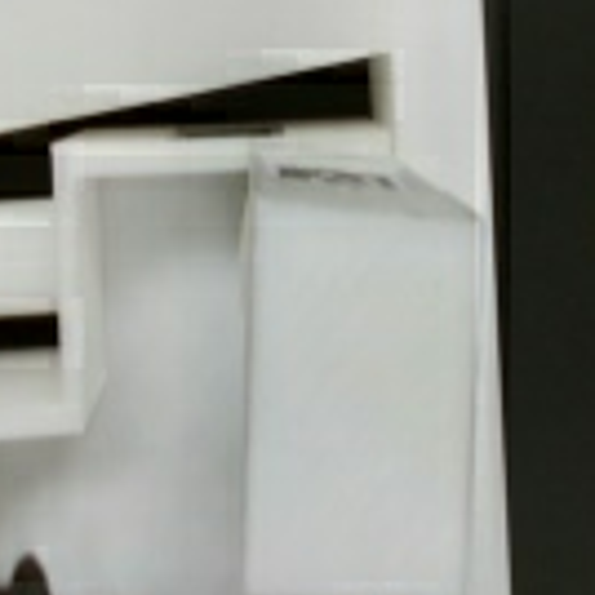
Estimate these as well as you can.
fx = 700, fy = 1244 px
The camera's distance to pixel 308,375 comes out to 0.094 m.
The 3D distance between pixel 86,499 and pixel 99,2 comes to 0.075 m.
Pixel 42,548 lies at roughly 0.183 m from the camera.
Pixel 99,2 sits 0.145 m from the camera.
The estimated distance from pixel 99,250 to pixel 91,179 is 0.012 m.
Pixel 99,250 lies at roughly 0.171 m from the camera.
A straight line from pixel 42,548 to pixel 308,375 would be 0.116 m long.
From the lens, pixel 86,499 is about 0.183 m away.
